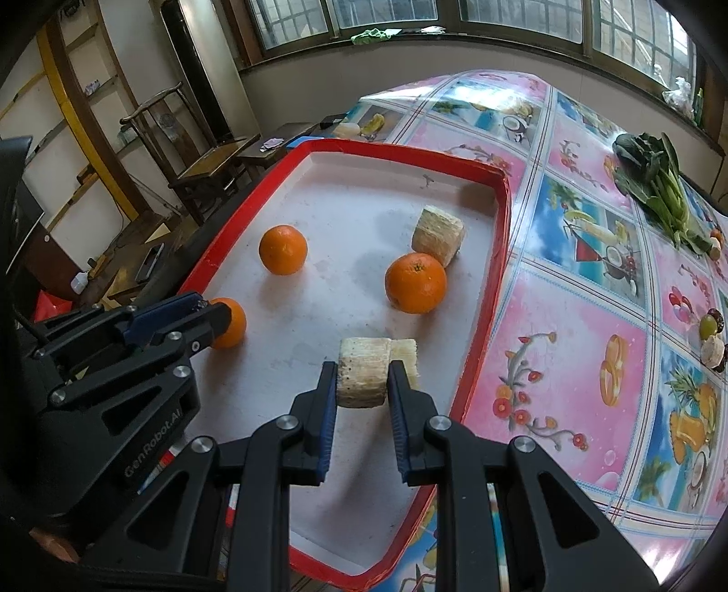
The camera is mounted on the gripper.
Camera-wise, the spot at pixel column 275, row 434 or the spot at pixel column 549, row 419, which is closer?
The spot at pixel column 275, row 434

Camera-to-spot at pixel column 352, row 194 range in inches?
~8.9 inches

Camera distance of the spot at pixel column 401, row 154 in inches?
~8.5 inches

